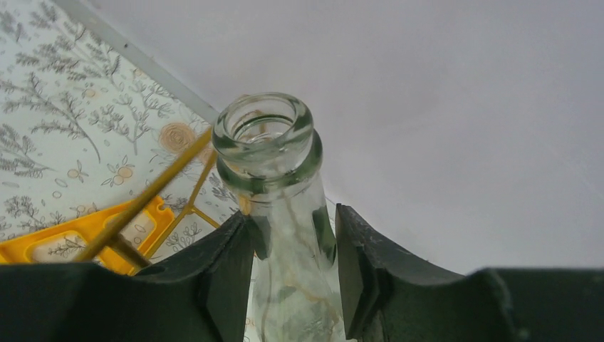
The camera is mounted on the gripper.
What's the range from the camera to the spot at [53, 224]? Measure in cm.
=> I'd estimate 26.3 centimetres.
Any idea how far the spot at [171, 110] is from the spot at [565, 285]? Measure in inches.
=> Best guess: 14.7 inches.
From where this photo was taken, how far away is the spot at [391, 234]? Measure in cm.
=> It's 40.9 centimetres away.
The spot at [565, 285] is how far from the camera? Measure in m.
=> Estimated at 0.033 metres.
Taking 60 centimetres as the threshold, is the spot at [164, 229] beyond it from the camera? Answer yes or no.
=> no
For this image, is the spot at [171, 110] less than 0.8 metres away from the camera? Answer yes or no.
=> yes
